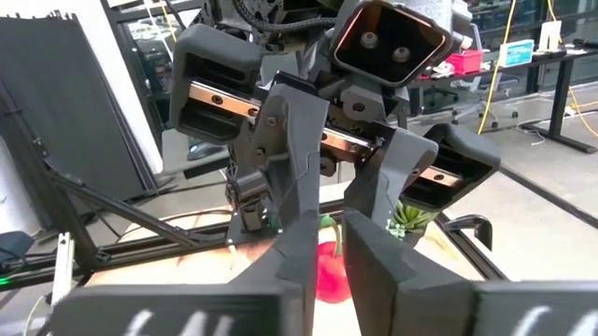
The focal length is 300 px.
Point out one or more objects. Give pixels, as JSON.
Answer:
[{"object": "green stem", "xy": [329, 224]}]

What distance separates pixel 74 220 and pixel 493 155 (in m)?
0.721

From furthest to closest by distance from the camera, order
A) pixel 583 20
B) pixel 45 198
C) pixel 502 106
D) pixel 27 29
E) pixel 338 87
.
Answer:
pixel 502 106
pixel 583 20
pixel 27 29
pixel 45 198
pixel 338 87

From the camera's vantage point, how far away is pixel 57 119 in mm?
2640

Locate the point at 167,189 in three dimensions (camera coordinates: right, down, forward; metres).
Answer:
(-1.450, 0.228, 3.200)

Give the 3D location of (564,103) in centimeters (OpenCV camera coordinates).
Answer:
(238.3, -59.9, 276.1)

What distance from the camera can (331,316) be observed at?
45.6cm

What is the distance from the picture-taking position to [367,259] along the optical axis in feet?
0.243

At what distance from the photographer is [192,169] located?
1028 mm

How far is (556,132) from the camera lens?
2.863m

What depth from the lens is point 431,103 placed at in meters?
3.810

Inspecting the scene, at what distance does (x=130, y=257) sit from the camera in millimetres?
664

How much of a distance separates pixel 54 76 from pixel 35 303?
9.489 ft

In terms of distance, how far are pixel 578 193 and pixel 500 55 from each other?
1127 mm

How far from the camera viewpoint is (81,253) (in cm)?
62.8

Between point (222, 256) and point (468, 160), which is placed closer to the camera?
point (468, 160)

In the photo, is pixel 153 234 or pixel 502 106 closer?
pixel 153 234

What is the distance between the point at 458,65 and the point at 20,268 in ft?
8.934
